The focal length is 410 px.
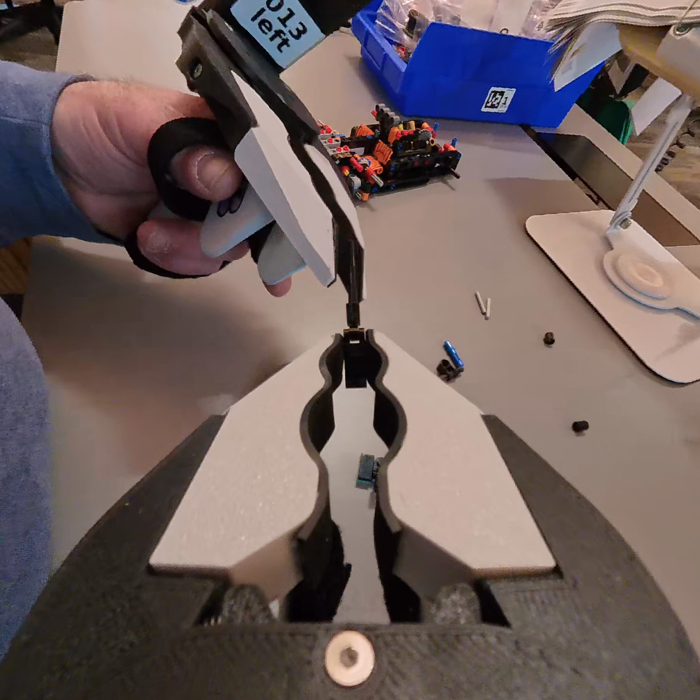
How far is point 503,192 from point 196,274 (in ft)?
1.281

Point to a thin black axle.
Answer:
(352, 309)

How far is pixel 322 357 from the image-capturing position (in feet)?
0.381

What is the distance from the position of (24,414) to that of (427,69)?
1.781 feet

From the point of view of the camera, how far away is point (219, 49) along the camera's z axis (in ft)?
0.621

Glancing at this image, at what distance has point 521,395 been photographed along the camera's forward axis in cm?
30.1

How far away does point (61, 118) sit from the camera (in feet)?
0.695

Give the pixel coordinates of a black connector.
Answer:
(354, 362)

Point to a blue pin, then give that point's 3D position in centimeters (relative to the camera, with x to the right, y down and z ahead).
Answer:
[452, 351], at (7.8, 0.3, 30.9)

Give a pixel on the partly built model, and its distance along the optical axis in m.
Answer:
[395,151], 0.435 m

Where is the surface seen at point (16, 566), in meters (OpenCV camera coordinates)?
(-0.139, 0.092, 0.168)

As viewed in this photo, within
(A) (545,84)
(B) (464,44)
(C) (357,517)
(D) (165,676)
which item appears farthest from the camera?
(A) (545,84)

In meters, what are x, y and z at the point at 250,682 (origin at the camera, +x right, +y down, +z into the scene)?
(-0.011, 0.039, 0.045)

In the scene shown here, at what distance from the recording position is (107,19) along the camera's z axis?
0.566m

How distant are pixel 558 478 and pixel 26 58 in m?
2.749

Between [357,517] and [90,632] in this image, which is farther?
[357,517]

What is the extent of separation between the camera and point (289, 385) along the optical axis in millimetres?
104

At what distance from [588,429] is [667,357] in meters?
0.131

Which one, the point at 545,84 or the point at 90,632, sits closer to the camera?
the point at 90,632

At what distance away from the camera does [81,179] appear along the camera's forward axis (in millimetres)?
228

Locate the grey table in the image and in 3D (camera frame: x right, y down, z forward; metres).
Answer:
[523, 386], at (0.132, 0.029, 0.307)

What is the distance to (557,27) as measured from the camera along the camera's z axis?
0.423 m
